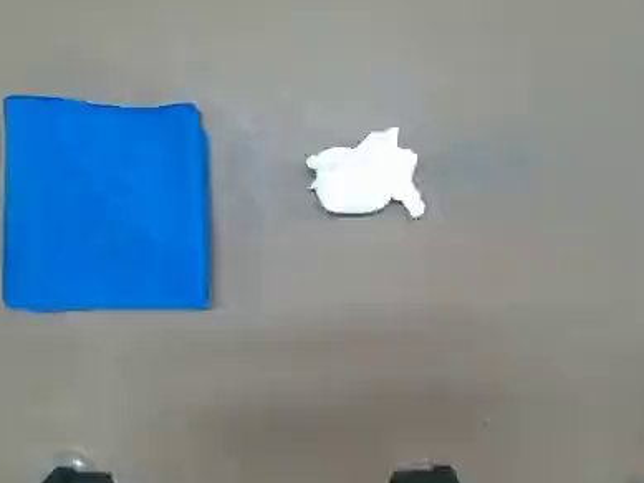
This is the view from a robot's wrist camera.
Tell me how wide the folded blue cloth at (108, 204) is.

0.185 m

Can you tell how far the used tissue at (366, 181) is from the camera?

0.577 m

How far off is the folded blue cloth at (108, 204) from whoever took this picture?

0.565 m

